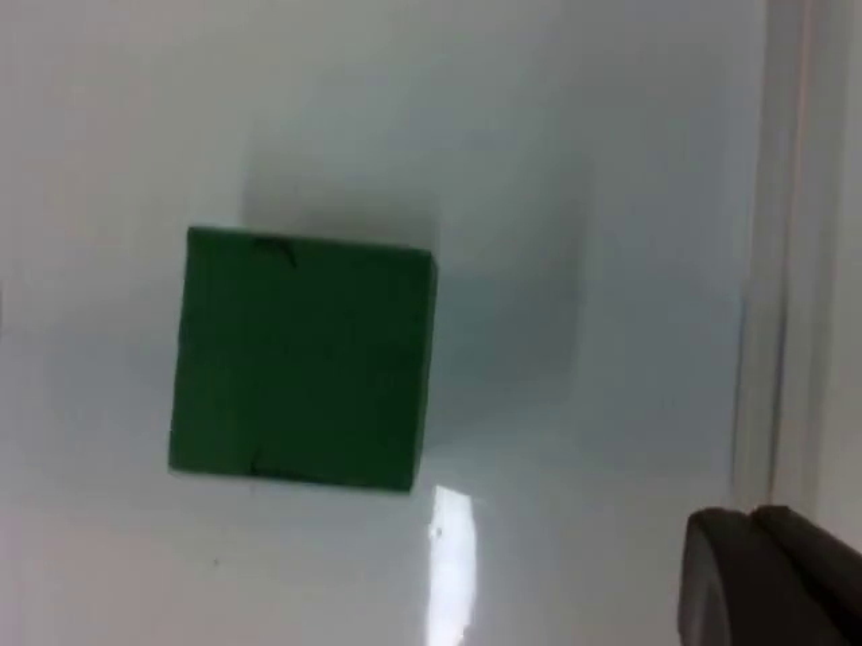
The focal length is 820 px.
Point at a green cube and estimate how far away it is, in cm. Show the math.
Pixel: (303, 362)
Edges: (180, 348), (427, 370)
Span in pixels = √((427 - 180)² + (370 - 348)²) = 248 px
Real span ≈ 5.2 cm
Distance from the camera = focal length × real span / span in pixels = 820 × 5.2 / 248 = 17.2 cm
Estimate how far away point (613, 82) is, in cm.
22.0
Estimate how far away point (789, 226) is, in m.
0.22
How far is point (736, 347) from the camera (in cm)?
21.8
